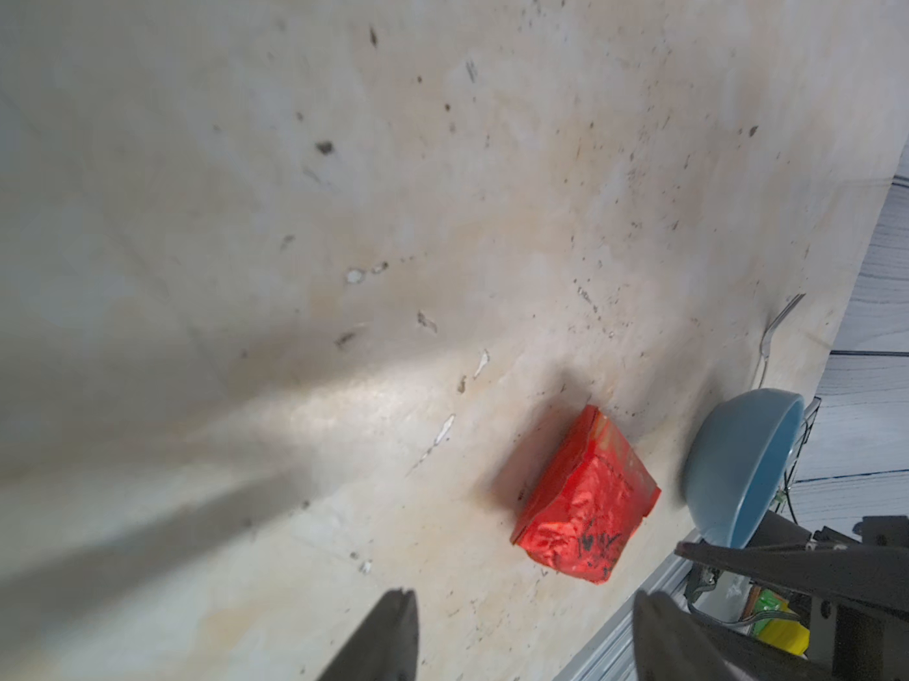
How far across, left or right, is the angled red packet from the jaws?
Answer:
right: 0.03m
The angled red packet — how far ahead of the fingertips along the approach axis?
Answer:
0.06m
How far laterally do the gripper fingers have to travel to be aligned with the blue bowl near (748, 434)?
Answer:
right: 0.15m
